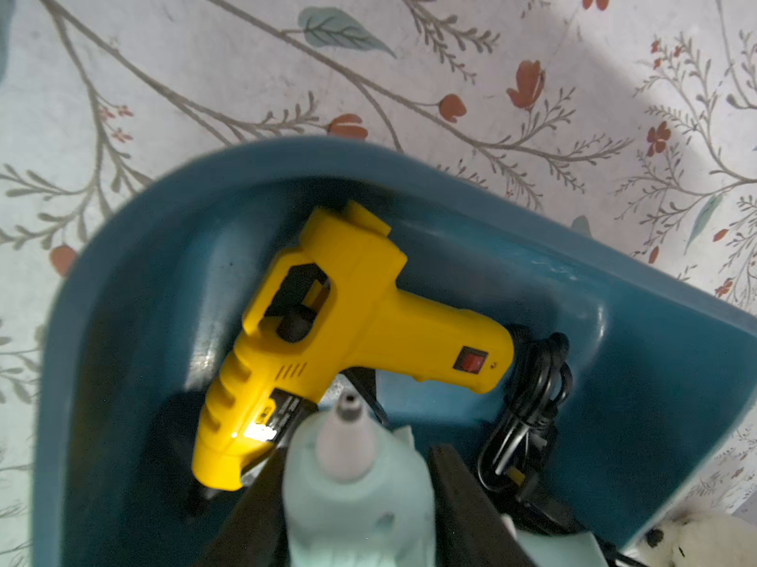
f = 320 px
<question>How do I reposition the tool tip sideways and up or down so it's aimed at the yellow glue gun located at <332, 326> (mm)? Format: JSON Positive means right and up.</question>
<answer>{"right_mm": -12, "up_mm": 34}</answer>
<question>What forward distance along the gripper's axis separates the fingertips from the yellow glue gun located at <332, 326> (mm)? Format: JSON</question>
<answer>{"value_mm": 18}</answer>
